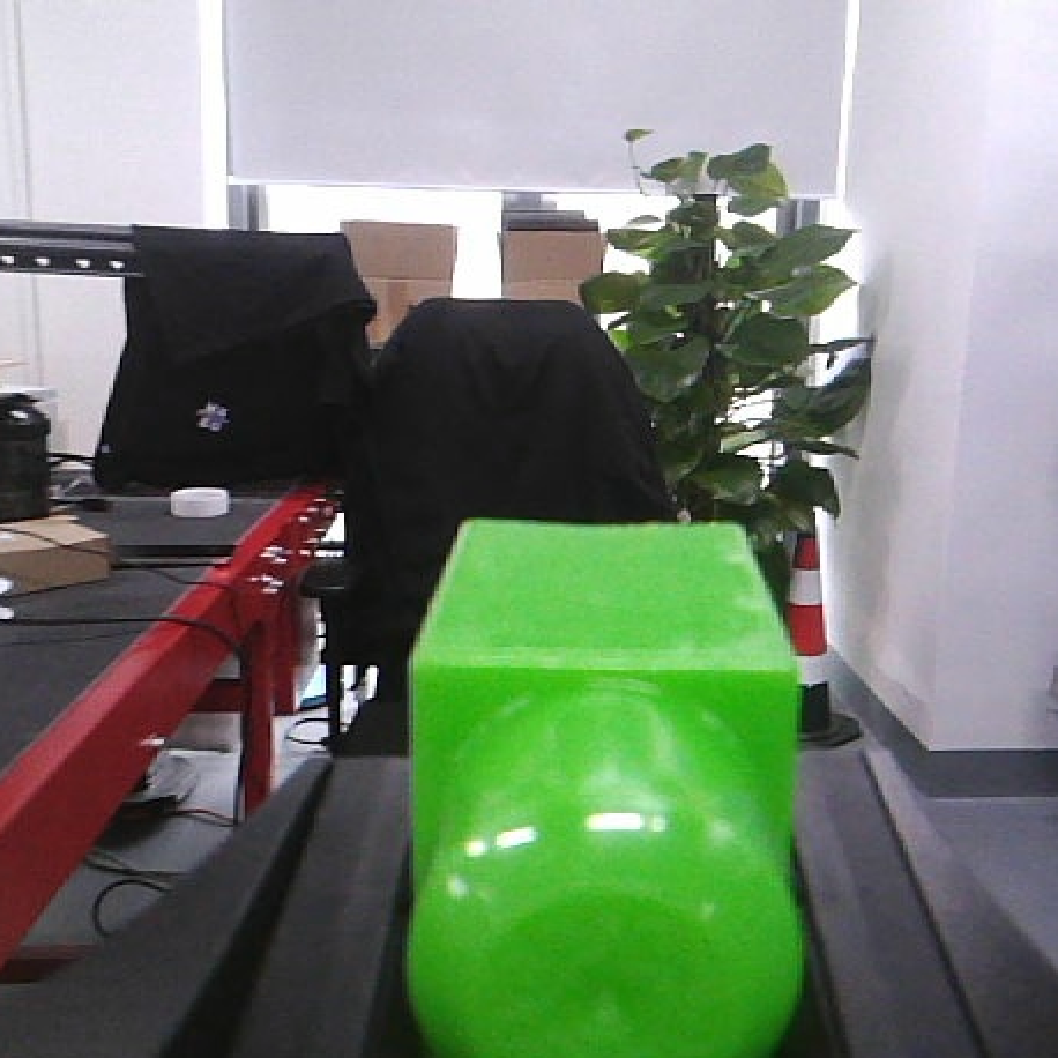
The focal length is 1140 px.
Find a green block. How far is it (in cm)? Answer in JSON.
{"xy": [606, 948], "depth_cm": 7.7}
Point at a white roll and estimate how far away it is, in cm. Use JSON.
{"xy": [199, 502], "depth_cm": 174.9}
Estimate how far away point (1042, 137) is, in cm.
227.0
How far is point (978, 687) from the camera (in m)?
2.46
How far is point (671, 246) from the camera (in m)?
2.73
